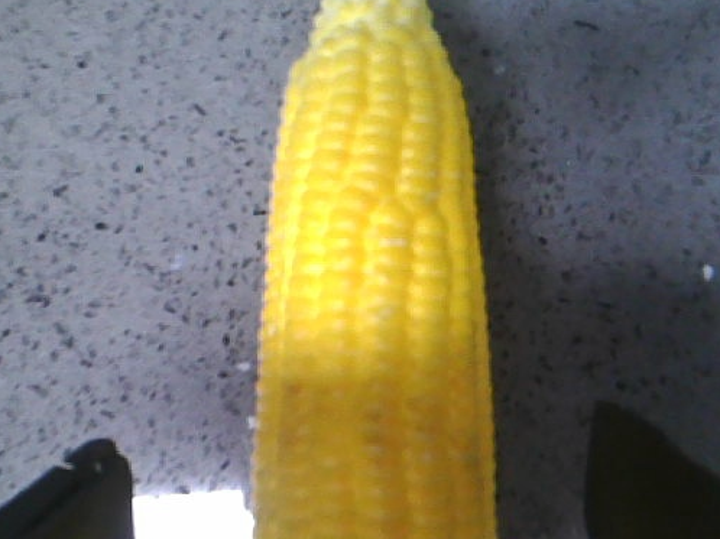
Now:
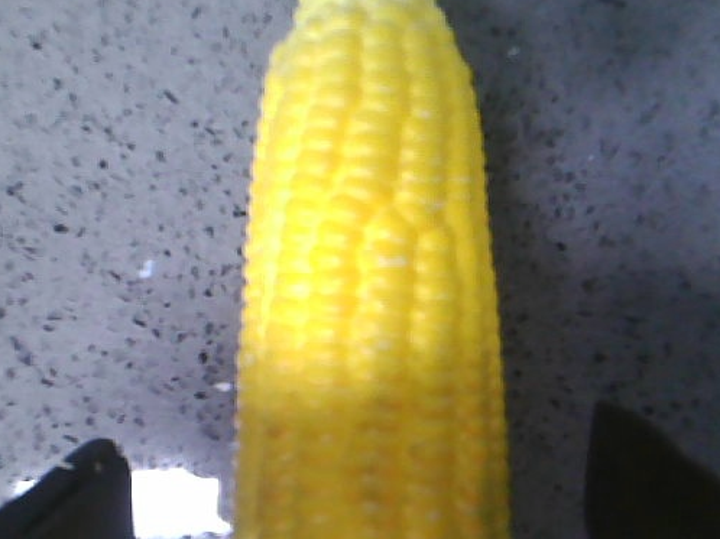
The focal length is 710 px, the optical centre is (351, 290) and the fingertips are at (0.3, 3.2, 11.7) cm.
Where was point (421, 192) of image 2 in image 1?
[418, 185]
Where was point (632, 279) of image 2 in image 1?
[605, 270]
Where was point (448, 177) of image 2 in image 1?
[442, 172]
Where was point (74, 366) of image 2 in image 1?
[111, 348]
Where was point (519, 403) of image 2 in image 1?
[507, 380]
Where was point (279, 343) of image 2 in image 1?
[297, 314]
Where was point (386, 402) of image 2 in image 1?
[388, 362]
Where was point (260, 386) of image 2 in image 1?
[281, 352]
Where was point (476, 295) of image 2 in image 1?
[465, 273]
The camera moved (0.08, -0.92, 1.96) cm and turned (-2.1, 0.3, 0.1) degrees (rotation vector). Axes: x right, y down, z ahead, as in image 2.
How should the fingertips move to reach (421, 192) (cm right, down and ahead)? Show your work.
Match in image 1: (418, 185)
Lens distortion: small
With the camera's turn undone = (418, 185) rotated by (2.1, -0.3, -0.1) degrees = (414, 158)
Parallax in y = 158 − 192 = -34 px
Pixels from centre = 158 − 290 = -132 px
Depth = (focal length × move down − pixels from centre × move ahead) / parallax = (710 × (-0.92) − (-132) × 1.96) / (-34) = (-653.2 − (-258.72)) / (-34) = -394.48 / (-34) = 11.6 cm
Right of the camera = (x − centre x) × depth / focal length = (421 − 351) × 11.6 / 710 = 1.1 cm
Down from the camera = (y − centre y) × depth / focal length = (192 − 290) × 11.6 / 710 = -1.6 cm
From the fingertips = (right, down, depth) − fingertips = (1.1, -1.6, 11.6) − (0.3, 3.2, 11.7) = (0.8, -4.8, -0.1) cm
Would the fingertips close on that exact spot? no
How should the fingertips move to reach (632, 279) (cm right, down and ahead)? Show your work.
Match in image 1: (605, 270)
Lens distortion: small
With the camera's turn undone = (605, 270) rotated by (2.1, -0.3, -0.1) degrees = (601, 244)
Parallax in y = 244 − 279 = -35 px
Pixels from centre = 244 − 290 = -46 px
Depth = (focal length × move down − pixels from centre × move ahead) / parallax = (710 × (-0.92) − (-46) × 1.96) / (-35) = (-653.2 − (-90.16)) / (-35) = -563.04 / (-35) = 16.1 cm
Right of the camera = (x − centre x) × depth / focal length = (632 − 351) × 16.1 / 710 = 6.4 cm
Down from the camera = (y − centre y) × depth / focal length = (279 − 290) × 16.1 / 710 = -0.2 cm
From the fingertips = (right, down, depth) − fingertips = (6.4, -0.2, 16.1) − (0.3, 3.2, 11.7) = (6.1, -3.4, 4.4) cm
Would the fingertips close on that exact spot? no
